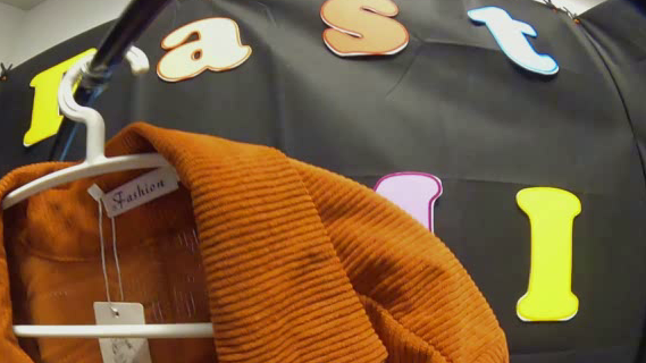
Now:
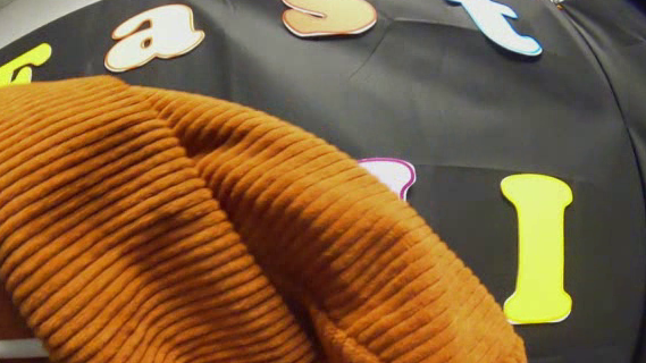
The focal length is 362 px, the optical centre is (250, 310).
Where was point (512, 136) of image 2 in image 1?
[529, 151]
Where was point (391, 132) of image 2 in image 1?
[421, 147]
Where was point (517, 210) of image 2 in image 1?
[530, 219]
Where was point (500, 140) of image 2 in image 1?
[517, 155]
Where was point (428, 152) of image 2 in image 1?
[453, 167]
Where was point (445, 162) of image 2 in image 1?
[468, 176]
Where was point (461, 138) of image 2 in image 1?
[482, 155]
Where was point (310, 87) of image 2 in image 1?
[350, 105]
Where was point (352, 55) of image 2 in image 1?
[387, 74]
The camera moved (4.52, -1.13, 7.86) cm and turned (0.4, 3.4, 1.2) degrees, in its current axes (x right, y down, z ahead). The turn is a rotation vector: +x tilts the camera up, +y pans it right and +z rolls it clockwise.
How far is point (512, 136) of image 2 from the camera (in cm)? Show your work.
In image 1: (529, 151)
Lens distortion: too large to triangulate
Estimated depth ≈ 43.7 cm
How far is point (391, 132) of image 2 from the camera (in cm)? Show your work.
In image 1: (421, 147)
Lens distortion: too large to triangulate
Estimated depth ≈ 49.6 cm
